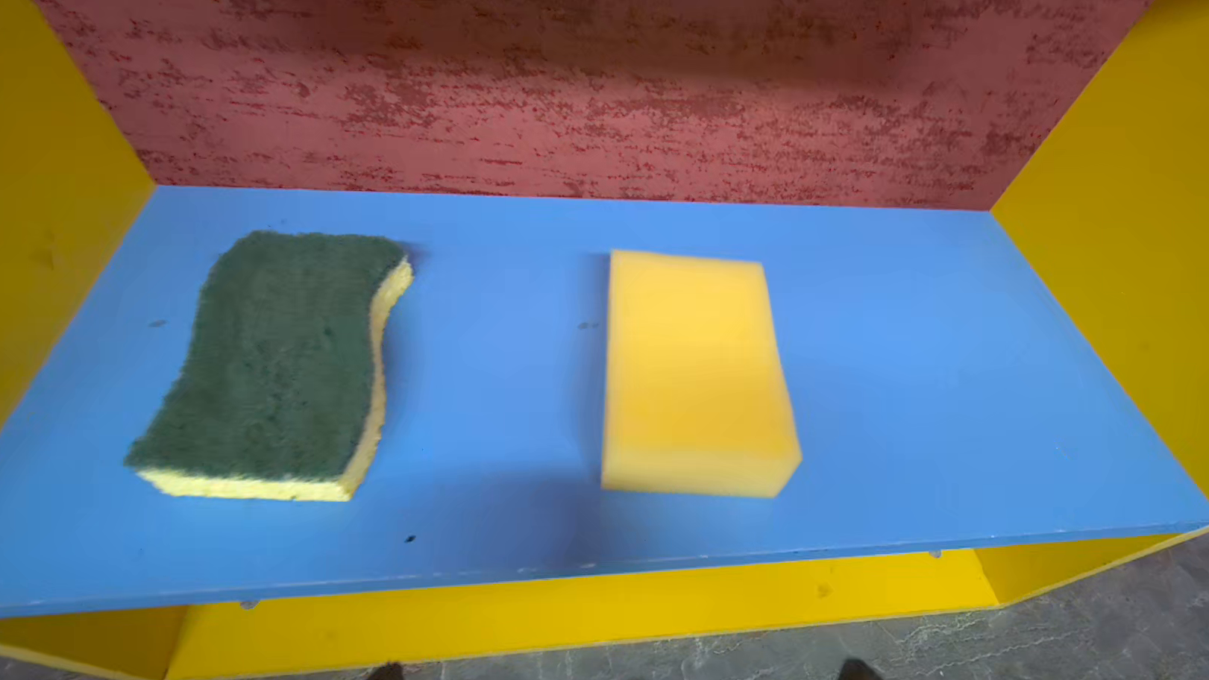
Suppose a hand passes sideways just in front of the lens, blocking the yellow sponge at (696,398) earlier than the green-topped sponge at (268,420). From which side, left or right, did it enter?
right
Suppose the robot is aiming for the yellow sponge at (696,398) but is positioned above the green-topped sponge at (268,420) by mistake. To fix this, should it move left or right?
right
